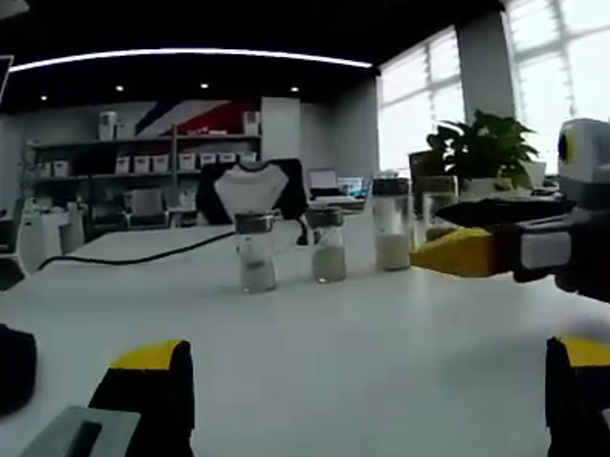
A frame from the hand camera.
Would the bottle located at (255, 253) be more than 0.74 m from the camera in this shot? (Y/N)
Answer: N
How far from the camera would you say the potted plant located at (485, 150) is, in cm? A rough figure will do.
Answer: 89 cm
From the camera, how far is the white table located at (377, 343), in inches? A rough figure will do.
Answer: 9 in
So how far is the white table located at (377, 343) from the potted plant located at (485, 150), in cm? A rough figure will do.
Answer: 91 cm
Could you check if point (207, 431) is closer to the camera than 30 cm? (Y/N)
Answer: Y
